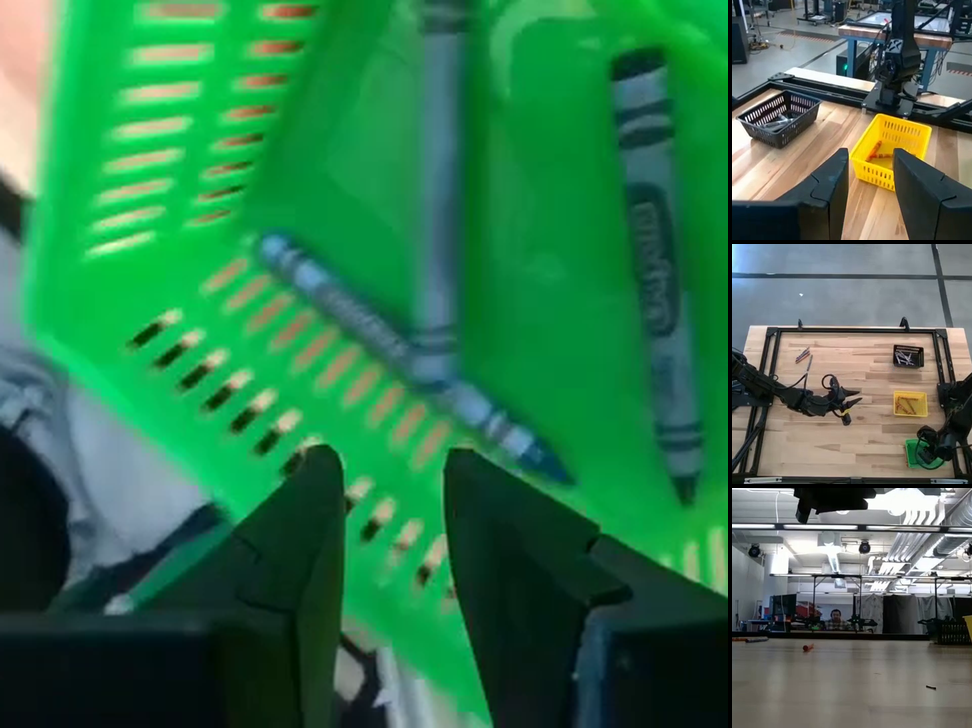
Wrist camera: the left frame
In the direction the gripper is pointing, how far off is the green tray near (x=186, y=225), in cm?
5.2
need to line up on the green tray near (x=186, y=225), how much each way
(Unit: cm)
left: 4.5, up: 3.3
